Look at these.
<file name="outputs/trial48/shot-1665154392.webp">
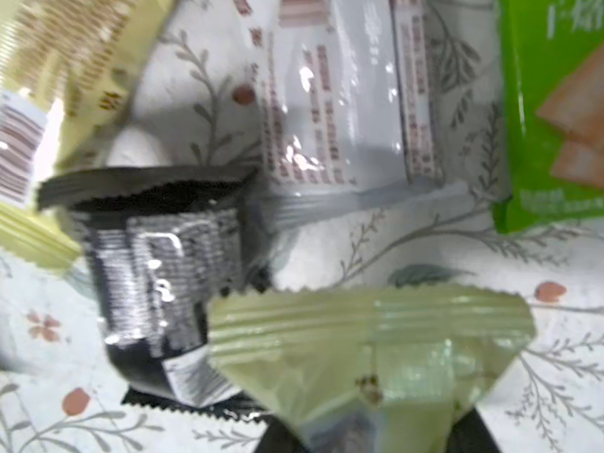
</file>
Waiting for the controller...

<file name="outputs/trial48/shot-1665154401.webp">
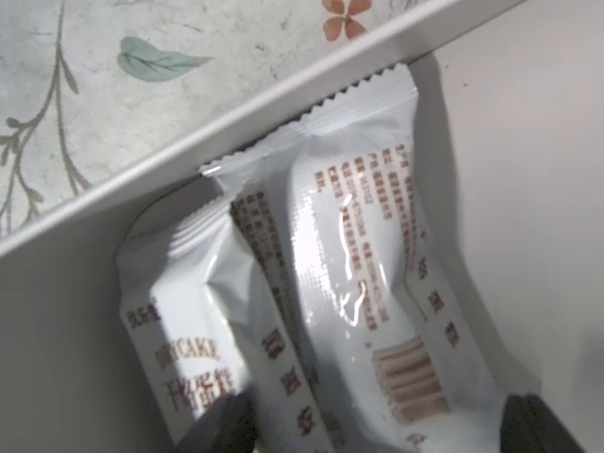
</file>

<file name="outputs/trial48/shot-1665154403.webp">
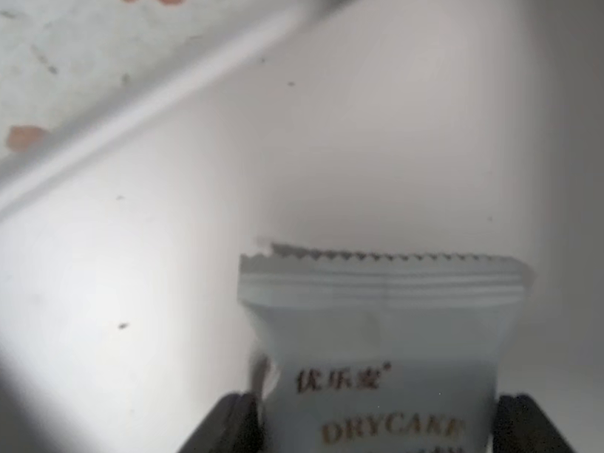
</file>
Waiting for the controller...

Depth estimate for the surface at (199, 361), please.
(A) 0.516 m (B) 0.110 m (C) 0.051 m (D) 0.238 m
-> B
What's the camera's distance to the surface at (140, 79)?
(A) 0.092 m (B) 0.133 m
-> A
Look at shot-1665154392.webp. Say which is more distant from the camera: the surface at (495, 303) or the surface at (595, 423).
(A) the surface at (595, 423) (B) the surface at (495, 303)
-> A
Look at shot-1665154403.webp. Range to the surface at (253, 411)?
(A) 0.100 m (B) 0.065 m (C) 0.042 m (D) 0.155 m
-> A
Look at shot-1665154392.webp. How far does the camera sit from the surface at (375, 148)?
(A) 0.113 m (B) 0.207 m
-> A
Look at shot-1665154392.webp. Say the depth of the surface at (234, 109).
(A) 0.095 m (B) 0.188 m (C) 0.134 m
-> C
